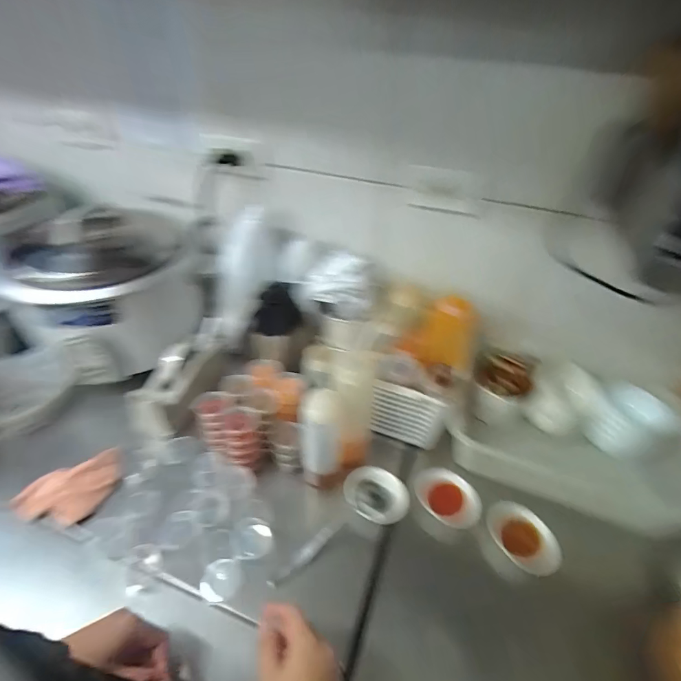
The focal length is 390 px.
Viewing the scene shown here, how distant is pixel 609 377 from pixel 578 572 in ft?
1.245

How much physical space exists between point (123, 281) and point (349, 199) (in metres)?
0.447

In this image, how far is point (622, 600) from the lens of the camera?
0.694 m

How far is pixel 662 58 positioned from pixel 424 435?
2.040 ft

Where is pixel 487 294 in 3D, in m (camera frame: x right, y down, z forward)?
(0.273, -0.085, 0.718)

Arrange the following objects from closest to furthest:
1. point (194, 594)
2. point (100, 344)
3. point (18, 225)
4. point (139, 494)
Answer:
point (194, 594), point (139, 494), point (100, 344), point (18, 225)

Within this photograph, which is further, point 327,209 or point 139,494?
point 327,209

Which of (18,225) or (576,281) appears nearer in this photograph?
(576,281)

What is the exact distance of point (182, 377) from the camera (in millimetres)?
736

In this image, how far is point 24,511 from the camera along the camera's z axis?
57.9 cm

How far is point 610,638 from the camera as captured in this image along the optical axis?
676mm

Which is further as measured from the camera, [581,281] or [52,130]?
[52,130]

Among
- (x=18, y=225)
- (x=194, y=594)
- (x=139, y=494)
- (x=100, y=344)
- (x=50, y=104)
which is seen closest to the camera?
(x=194, y=594)

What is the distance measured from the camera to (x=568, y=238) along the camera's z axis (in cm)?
61.3

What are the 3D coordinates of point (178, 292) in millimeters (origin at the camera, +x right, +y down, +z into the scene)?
(-344, -101, 820)

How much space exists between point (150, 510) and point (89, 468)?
0.420ft

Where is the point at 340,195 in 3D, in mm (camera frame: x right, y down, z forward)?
(-1, -292, 777)

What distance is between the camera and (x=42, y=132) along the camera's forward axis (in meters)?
0.924

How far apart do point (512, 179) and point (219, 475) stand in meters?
0.685

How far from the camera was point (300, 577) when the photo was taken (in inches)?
21.24

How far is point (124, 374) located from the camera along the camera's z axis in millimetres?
796

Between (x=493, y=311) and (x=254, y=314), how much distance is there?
1.473 ft

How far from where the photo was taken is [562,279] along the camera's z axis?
652mm
